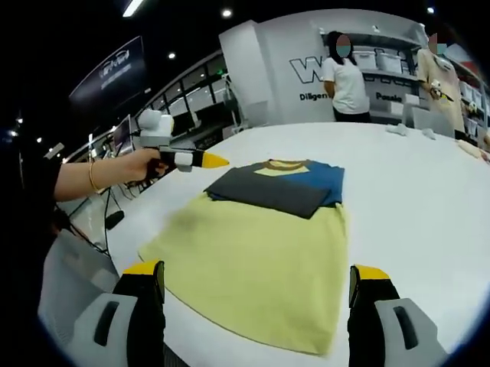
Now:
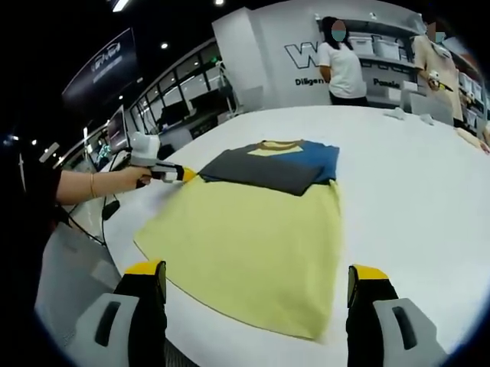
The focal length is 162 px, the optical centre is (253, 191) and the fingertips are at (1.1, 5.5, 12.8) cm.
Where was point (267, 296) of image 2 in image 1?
[273, 314]
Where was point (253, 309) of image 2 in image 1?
[258, 325]
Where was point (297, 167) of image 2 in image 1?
[304, 189]
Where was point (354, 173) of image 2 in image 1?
[359, 195]
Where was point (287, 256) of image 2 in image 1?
[294, 277]
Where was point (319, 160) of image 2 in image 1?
[326, 182]
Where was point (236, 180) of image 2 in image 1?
[244, 200]
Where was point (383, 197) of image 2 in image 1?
[387, 218]
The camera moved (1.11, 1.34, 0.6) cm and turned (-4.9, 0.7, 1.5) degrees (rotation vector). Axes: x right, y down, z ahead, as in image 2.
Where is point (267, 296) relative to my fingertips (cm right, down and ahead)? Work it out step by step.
In image 1: (273, 314)
Lens distortion: too large to triangulate
Depth by eye ~ 14.4 cm
Right of the camera ~ 1.5 cm
Down from the camera ~ 11.0 cm
Offset = (right, down, depth) - fingertips = (1.5, 11.0, 14.4) - (1.1, 5.5, 12.8) = (0.4, 5.5, 1.6) cm
Between the fingers? no
